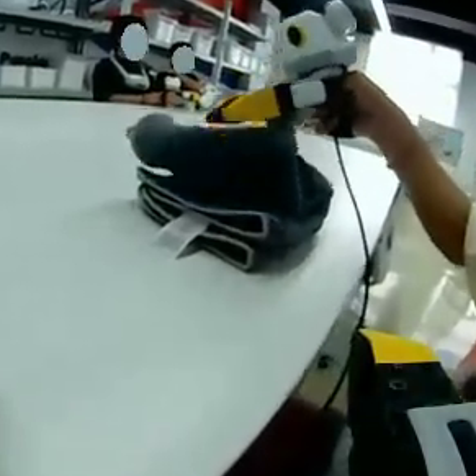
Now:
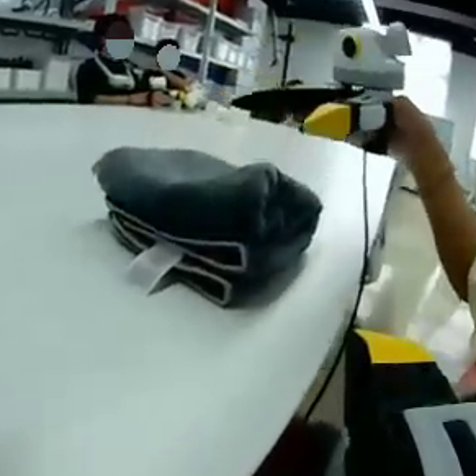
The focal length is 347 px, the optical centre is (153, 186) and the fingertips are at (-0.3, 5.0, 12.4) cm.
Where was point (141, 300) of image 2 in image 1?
[169, 264]
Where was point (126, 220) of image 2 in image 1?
[155, 191]
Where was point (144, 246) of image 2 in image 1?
[171, 216]
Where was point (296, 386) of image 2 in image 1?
[307, 348]
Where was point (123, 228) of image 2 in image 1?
[152, 200]
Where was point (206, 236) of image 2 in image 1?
[230, 206]
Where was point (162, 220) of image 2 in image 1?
[190, 189]
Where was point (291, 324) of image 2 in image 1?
[306, 293]
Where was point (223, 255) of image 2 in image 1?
[245, 223]
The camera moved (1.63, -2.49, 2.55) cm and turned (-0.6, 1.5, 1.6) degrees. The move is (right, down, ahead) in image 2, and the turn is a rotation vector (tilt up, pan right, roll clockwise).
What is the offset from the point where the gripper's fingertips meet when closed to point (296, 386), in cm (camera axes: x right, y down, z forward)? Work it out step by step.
Same point in image 1: (307, 348)
Lens distortion: too large to triangulate
Estimated depth ≈ 17.1 cm
Right of the camera ≈ 8.7 cm
Down from the camera ≈ 12.1 cm
From the fingertips = (right, down, depth) − fingertips = (8.7, 12.1, 17.1) − (-0.3, 5.0, 12.4) = (9.0, 7.1, 4.7) cm
Between the fingers? no
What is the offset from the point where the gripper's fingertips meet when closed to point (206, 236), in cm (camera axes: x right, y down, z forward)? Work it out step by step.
Same point in image 1: (230, 206)
Lens distortion: small
Corrected for the turn = (230, 206) rotated by (0.6, -1.5, -1.6) degrees = (221, 200)
Disparity in y = 200 − 236 = -36 px
Pixels from centre = 200 − 186 = 14 px
Depth = (focal length × move down − pixels from centre × move ahead) ÷ disparity = (347 × (-2.49) − 14 × 2.55) ÷ (-36) = (-864.03 − 35.7) ÷ (-36) = -899.73 ÷ (-36) = 25.0 cm
Right of the camera = (x − centre x) × depth ÷ focal length = (206 − 153) × 25.0 ÷ 347 = 3.8 cm
Down from the camera = (y − centre y) × depth ÷ focal length = (236 − 186) × 25.0 ÷ 347 = 3.6 cm
From the fingertips = (right, down, depth) − fingertips = (3.8, 3.6, 25.0) − (-0.3, 5.0, 12.4) = (4.1, -1.4, 12.6) cm
Between the fingers? no
